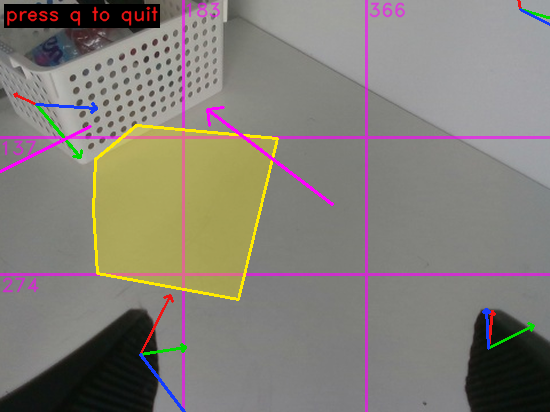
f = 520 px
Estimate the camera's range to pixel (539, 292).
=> About 529 mm from the camera.
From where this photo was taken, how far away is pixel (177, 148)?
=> Pixel (177, 148) sits about 666 mm away.
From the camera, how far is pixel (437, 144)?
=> It's 691 mm away.
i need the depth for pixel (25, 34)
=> Close to 655 mm.
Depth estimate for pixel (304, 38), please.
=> Its depth is about 815 mm.
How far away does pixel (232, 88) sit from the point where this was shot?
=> Estimated at 769 mm.
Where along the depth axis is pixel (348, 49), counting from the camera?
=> I'd say 757 mm.
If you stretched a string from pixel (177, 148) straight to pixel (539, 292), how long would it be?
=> It comes to 450 mm.
